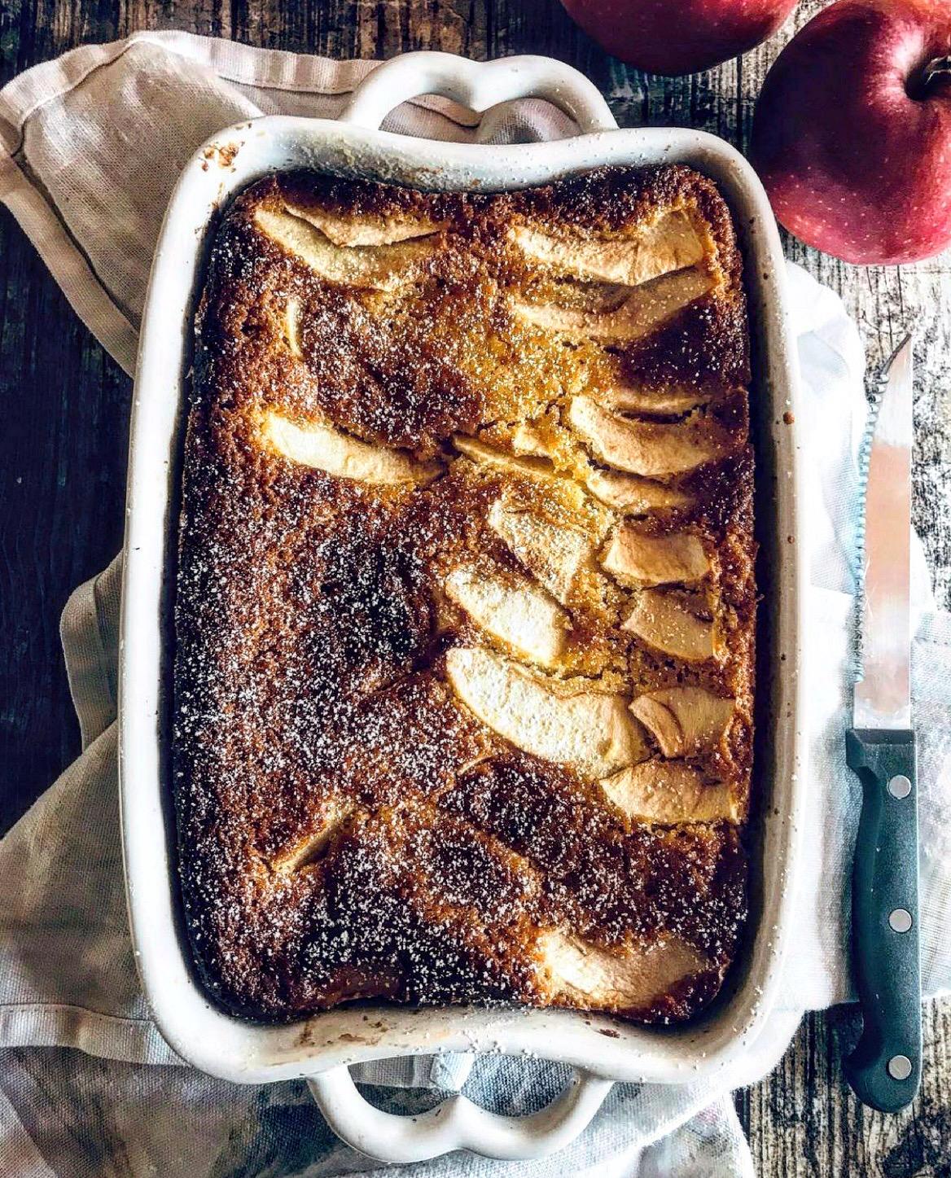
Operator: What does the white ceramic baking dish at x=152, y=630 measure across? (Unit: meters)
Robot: 0.189
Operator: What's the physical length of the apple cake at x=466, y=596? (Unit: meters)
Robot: 0.231
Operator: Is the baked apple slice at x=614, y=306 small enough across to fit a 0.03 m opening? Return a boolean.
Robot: true
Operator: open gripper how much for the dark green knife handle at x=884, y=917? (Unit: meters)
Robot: 0.020
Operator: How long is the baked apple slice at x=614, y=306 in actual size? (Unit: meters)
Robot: 0.056
